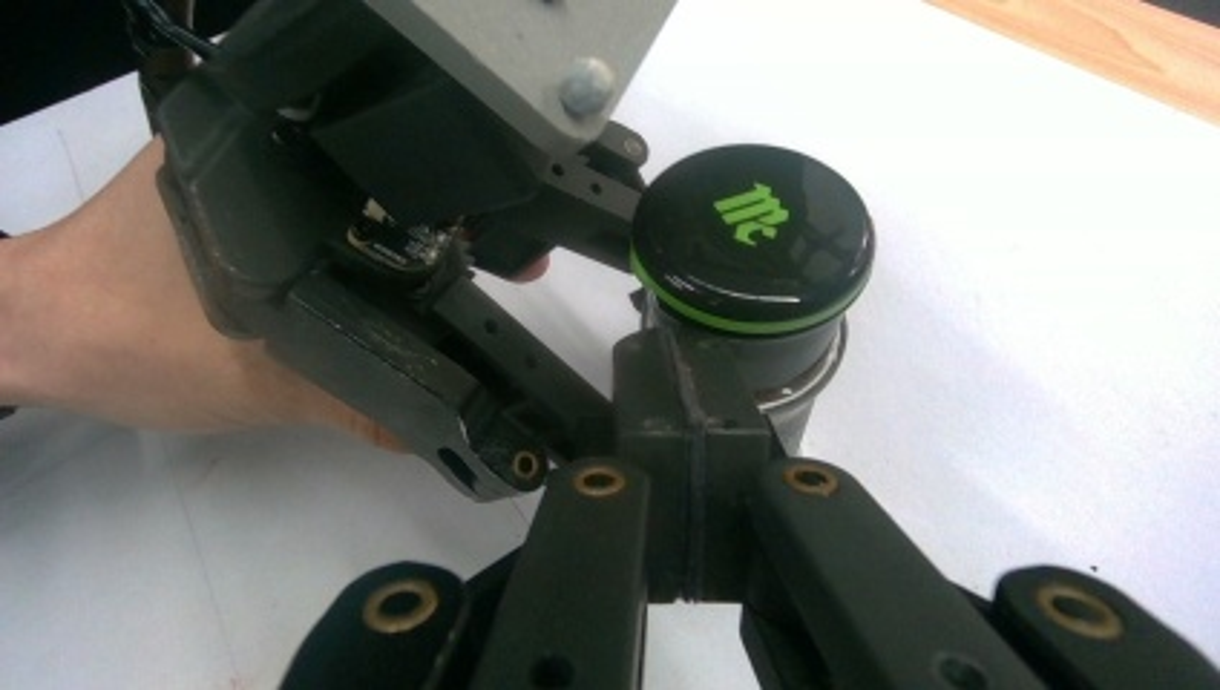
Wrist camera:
> how wide the black cap seen at 752,234 is in cm? Just the number.
3.9
> What's the depth of the black cap seen at 752,234 in this frame in cm? Just the number.
10.3
